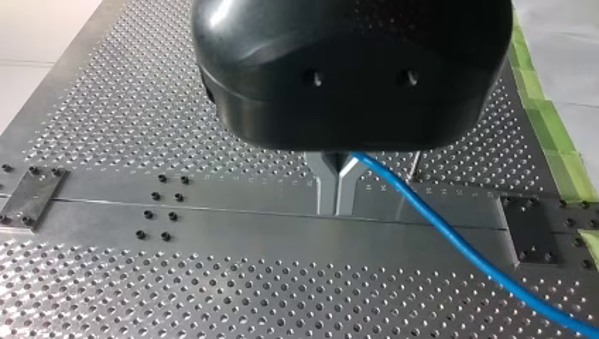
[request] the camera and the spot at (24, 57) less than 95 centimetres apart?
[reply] Yep
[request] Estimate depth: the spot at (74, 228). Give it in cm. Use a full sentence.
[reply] In this image, the depth of the spot at (74, 228) is roughly 52.2 centimetres.
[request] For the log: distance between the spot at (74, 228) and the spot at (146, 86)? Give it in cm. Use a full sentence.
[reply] The straight-line distance between the spot at (74, 228) and the spot at (146, 86) is 28.0 centimetres.
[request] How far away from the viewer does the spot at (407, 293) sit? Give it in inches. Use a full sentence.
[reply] Looking through the camera, the spot at (407, 293) is about 18.8 inches away.
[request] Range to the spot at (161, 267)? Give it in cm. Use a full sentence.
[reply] The spot at (161, 267) is at a depth of 48.9 centimetres.
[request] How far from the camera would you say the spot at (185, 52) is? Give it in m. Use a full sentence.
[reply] In camera coordinates, the spot at (185, 52) has a depth of 0.769 metres.
